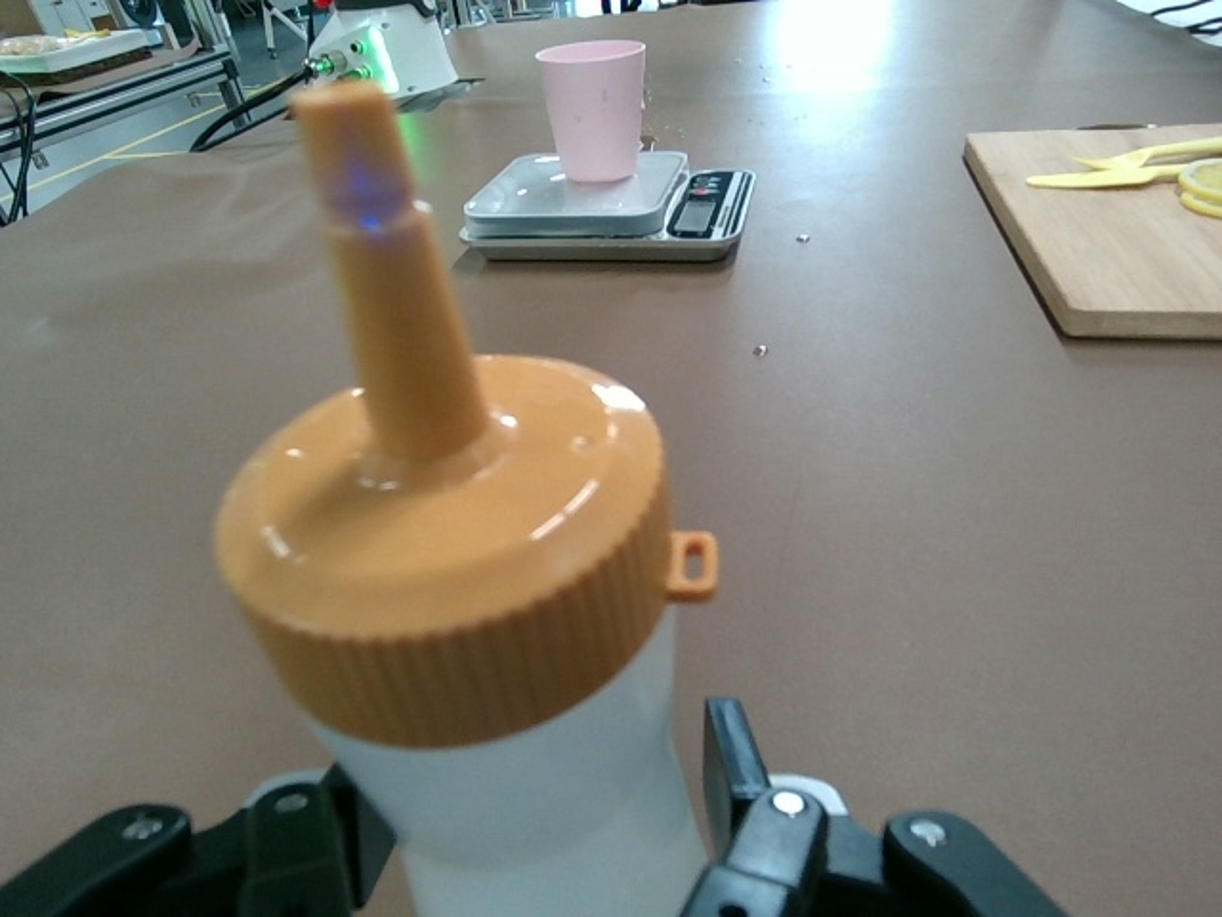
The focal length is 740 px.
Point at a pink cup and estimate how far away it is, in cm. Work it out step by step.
Location: (592, 77)
Endpoints: (548, 111), (640, 111)
Apparent size = 640 - 548 = 92 px
True size: about 6.4 cm
Depth = focal length * true size / apparent size = 740 * 6.4 / 92 = 51.5 cm
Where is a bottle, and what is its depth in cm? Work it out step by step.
Location: (455, 564)
Endpoints: (258, 637), (645, 410)
Apparent size = sqrt((645 - 258)^2 + (637 - 410)^2) = 449 px
True size: about 4.7 cm
Depth = focal length * true size / apparent size = 740 * 4.7 / 449 = 7.7 cm
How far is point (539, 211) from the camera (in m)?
0.518
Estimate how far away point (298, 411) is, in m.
0.401
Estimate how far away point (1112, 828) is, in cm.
19.5
